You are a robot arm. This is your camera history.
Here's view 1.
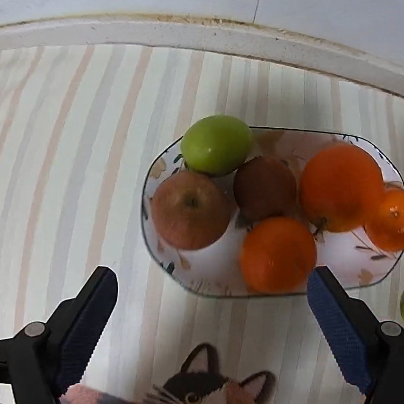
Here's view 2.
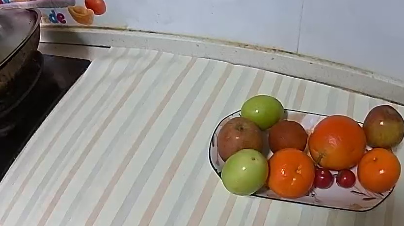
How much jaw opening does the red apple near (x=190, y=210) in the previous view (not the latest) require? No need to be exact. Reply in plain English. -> The true width of the red apple near (x=190, y=210) in the previous view (not the latest) is 6 cm.
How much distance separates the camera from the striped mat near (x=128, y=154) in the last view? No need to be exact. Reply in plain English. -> Along the camera's viewing axis, the striped mat near (x=128, y=154) in the last view is 47 cm out.
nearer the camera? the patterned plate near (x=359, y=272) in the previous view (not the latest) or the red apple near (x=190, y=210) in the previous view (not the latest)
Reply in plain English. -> From the camera's viewpoint, the closer of the patterned plate near (x=359, y=272) in the previous view (not the latest) and the red apple near (x=190, y=210) in the previous view (not the latest) is the red apple.
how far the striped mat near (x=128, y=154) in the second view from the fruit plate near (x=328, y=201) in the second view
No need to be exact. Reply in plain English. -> Taking depth into account, the striped mat near (x=128, y=154) in the second view and the fruit plate near (x=328, y=201) in the second view are 31 cm apart.
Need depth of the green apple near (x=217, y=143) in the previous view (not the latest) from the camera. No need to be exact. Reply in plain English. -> The green apple near (x=217, y=143) in the previous view (not the latest) sits 23 cm from the camera.
